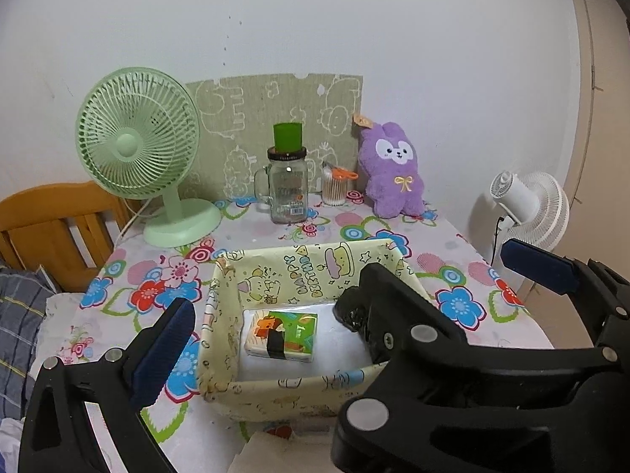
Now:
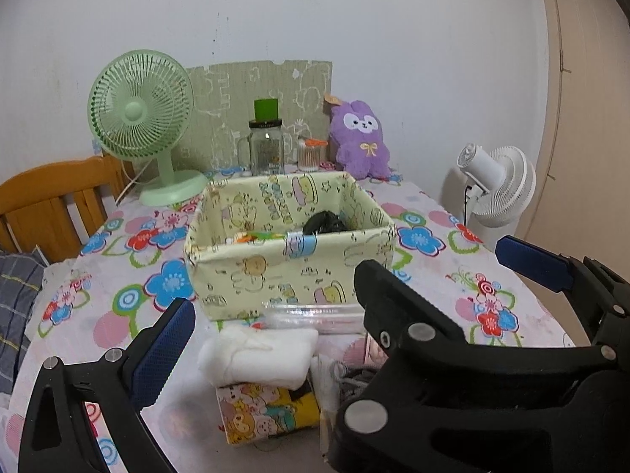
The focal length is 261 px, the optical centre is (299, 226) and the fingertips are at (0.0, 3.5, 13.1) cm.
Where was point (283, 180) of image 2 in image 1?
[314, 251]
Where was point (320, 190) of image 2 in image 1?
[358, 261]
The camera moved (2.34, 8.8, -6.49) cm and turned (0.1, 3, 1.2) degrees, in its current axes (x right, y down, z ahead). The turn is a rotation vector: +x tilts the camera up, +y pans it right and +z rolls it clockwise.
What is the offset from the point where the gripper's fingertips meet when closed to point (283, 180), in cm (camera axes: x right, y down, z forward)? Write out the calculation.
Same point in image 1: (314, 251)
Lens distortion: small
Without the rotation = (314, 251) rotated by (-0.1, -3, -1.2) degrees = (301, 251)
Shift in y = 251 - 180 = 71 px
Pixels from centre = 251 - 226 = 25 px
Depth = (focal length * move down - pixels from centre * move ahead) / shift = (261 * 8.8 - 25 * (-6.49)) / 71 = (2296.8 - (-162.25)) / 71 = 2459.05 / 71 = 34.6 cm
Right of the camera = (x - centre x) * depth / focal length = (283 - 299) * 34.6 / 261 = -2.1 cm
Down from the camera = (y - centre y) * depth / focal length = (180 - 226) * 34.6 / 261 = -6.1 cm
From the fingertips = (right, down, depth) - fingertips = (-2.1, -6.1, 34.6) - (0.0, 3.5, 13.1) = (-2.1, -9.6, 21.5) cm
Between the fingers? no
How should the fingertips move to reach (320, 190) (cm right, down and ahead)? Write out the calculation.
Same point in image 1: (358, 261)
Lens distortion: small
Without the rotation = (358, 261) rotated by (-0.1, -3, -1.2) degrees = (345, 260)
Shift in y = 260 - 190 = 70 px
Pixels from centre = 260 - 226 = 34 px
Depth = (focal length * move down - pixels from centre * move ahead) / shift = (261 * 8.8 - 34 * (-6.49)) / 70 = (2296.8 - (-220.66)) / 70 = 2517.46 / 70 = 36.0 cm
Right of the camera = (x - centre x) * depth / focal length = (320 - 299) * 36.0 / 261 = 2.9 cm
Down from the camera = (y - centre y) * depth / focal length = (190 - 226) * 36.0 / 261 = -5.0 cm
From the fingertips = (right, down, depth) - fingertips = (2.9, -5.0, 36.0) - (0.0, 3.5, 13.1) = (2.9, -8.5, 22.9) cm
Between the fingers? no
